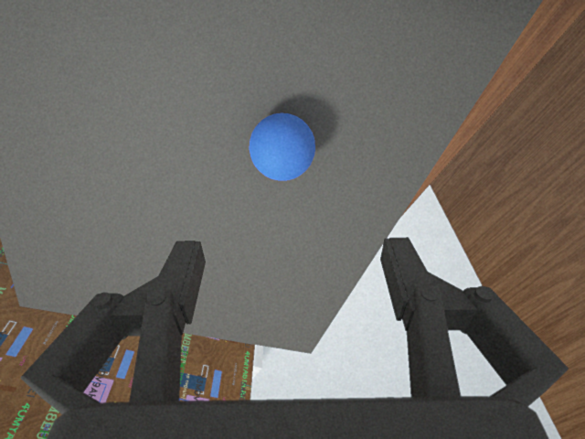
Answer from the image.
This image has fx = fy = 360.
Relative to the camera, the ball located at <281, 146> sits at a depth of 28cm.
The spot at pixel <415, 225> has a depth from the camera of 161cm.
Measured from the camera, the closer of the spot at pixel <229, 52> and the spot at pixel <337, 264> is the spot at pixel <229, 52>.
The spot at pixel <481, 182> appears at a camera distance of 79cm.
